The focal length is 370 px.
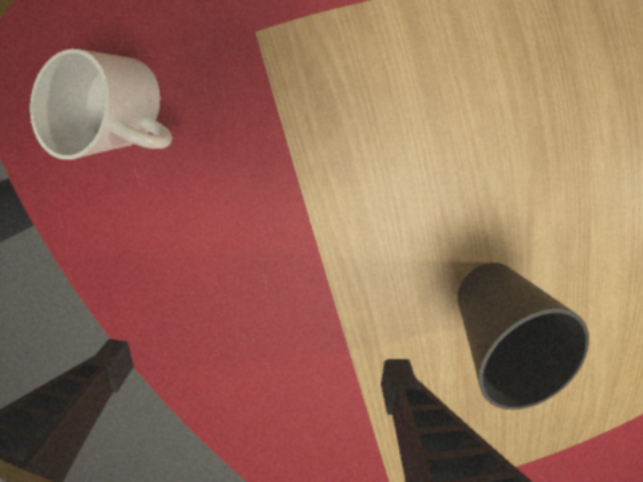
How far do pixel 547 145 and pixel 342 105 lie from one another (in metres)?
0.179

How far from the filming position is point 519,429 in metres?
0.385

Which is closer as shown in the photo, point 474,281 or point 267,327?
point 474,281

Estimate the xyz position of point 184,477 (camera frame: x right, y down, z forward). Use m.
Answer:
(-0.795, 1.360, 1.762)

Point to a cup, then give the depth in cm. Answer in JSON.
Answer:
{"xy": [529, 347], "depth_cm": 27.6}

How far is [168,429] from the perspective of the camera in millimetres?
1612

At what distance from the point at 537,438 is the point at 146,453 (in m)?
2.055

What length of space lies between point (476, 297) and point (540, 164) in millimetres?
130

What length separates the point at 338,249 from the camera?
317 millimetres

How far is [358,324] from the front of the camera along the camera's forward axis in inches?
13.41

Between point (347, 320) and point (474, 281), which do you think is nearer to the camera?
point (474, 281)

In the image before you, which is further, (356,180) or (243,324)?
(243,324)

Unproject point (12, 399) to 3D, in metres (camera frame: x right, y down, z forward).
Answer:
(-2.045, 1.046, 1.726)

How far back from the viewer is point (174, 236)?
322mm

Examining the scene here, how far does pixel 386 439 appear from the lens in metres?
0.394

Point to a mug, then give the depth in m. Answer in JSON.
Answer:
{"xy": [82, 105], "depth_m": 0.273}

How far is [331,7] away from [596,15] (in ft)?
0.789

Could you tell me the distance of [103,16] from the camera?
0.256 m

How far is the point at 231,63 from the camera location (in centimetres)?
27.0
